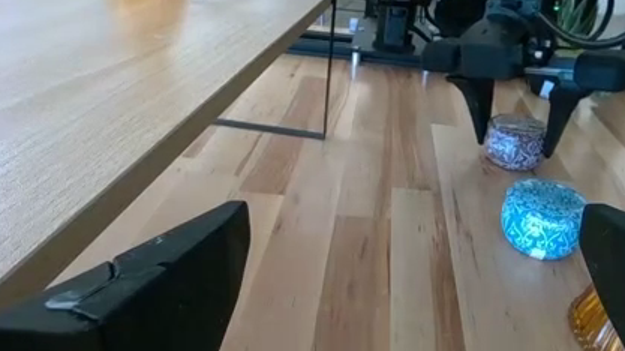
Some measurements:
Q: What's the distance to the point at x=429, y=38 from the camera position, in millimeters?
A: ~721 mm.
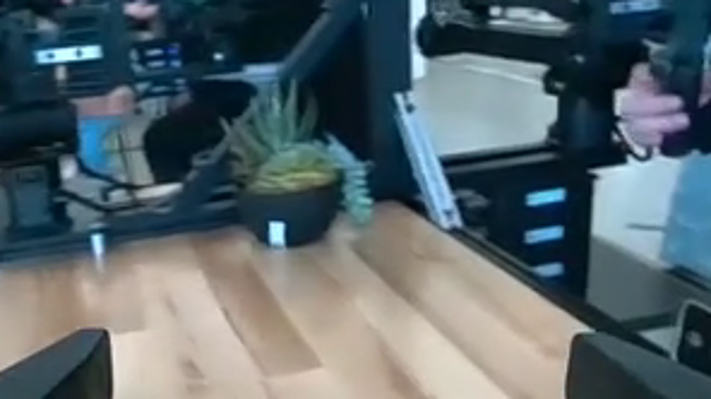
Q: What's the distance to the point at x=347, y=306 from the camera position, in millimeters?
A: ~587 mm.
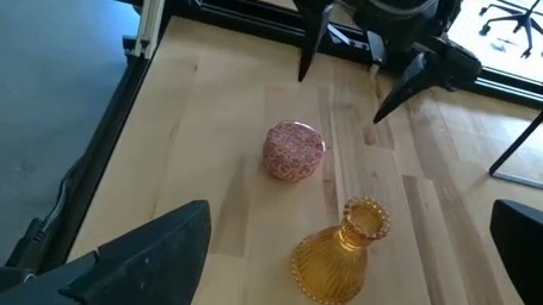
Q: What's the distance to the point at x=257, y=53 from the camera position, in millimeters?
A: ~561 mm.
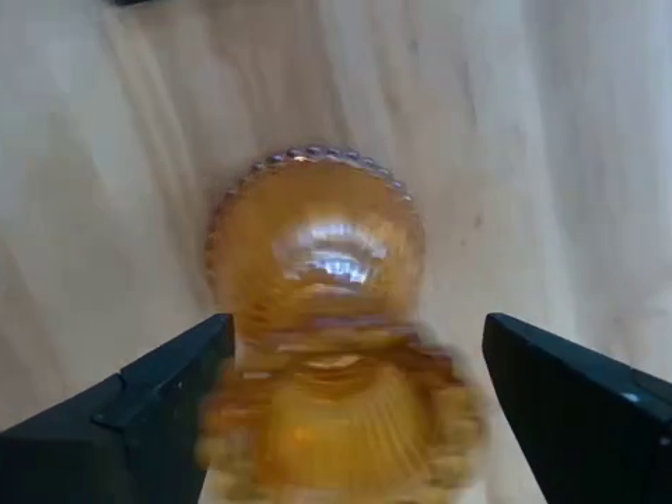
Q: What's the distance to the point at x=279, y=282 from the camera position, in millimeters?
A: ~110 mm.
